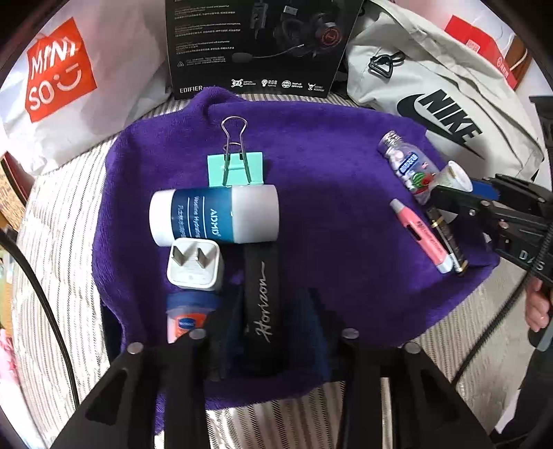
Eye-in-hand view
What's the range from the camera to the surface at <277, 121>? A rough figure will do.
It's roughly 17 cm from the lens.

checking depth order, the small Vaseline tub at pixel <188, 319> or the purple towel at pixel <328, 179> nearer the camera?
I'd say the small Vaseline tub.

Could you figure out which of the white charger plug at pixel <194, 266> and the surface at <428, 303> is farther away?
That's the surface at <428, 303>.

Tell me how far into the scene the blue-white tube at pixel <214, 216> sits, measured from the camera. A rough figure will do.
Around 11 cm.

Please determine how far apart the blue-white tube at pixel <214, 216> and the small Vaseline tub at pixel <188, 319> are. A rough figure will do.
Around 6 cm, point to point.

Which is further off, the teal binder clip at pixel <236, 169> or the surface at <171, 355>?
My answer is the teal binder clip at pixel <236, 169>.

What is the distance between the camera and the surface at <393, 285>? A rough figure will do.
Somewhere near 14 cm.

The surface at <241, 370> and the surface at <158, 290>: which one is nearer to the camera?
Going with the surface at <241, 370>.

